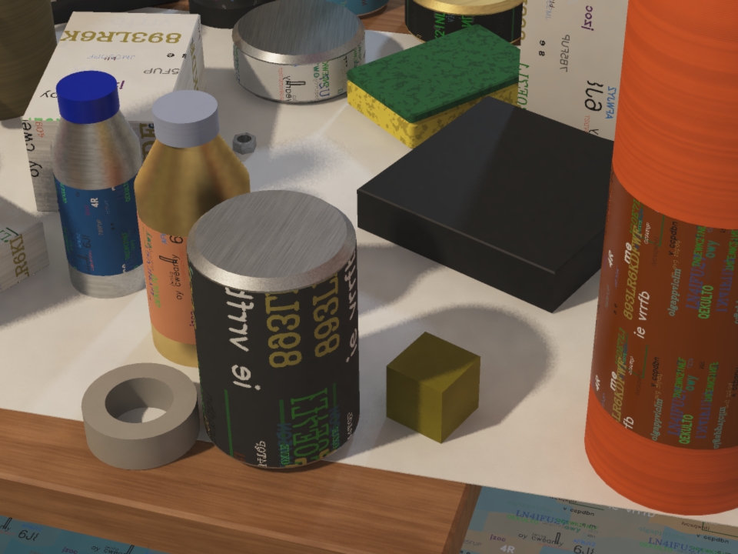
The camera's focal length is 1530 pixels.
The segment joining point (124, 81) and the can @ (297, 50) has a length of 12.9 cm.
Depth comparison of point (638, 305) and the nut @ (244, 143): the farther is the nut @ (244, 143).
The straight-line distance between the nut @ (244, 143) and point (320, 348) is 28.0 cm.
